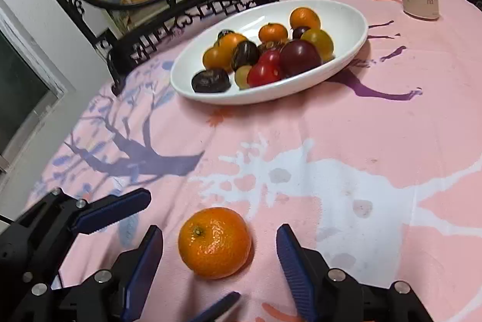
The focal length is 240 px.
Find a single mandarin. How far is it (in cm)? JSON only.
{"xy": [215, 243], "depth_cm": 12.8}
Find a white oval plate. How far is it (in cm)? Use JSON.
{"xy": [263, 99], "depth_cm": 19.9}
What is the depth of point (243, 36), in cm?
27.4
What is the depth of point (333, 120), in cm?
17.7
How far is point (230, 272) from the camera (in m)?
0.13
